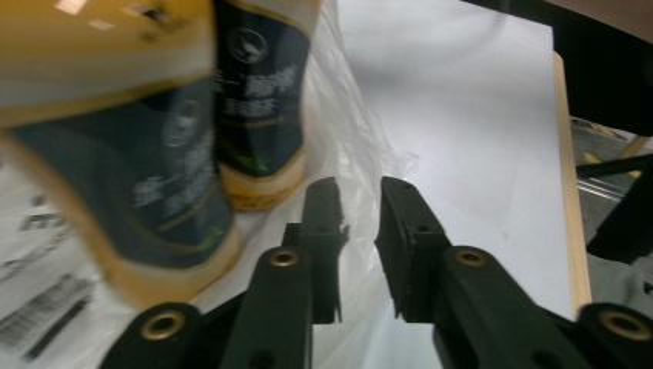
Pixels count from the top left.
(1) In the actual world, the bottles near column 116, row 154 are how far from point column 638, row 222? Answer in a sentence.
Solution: distance from the bottles near column 116, row 154 to point column 638, row 222 is roughly 65.1 cm
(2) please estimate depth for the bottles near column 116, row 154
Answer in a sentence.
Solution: Seen from the camera, the bottles near column 116, row 154 lie at a depth of 7.5 cm.
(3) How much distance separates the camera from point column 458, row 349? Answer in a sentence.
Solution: Point column 458, row 349 lies at roughly 6.3 cm from the camera.
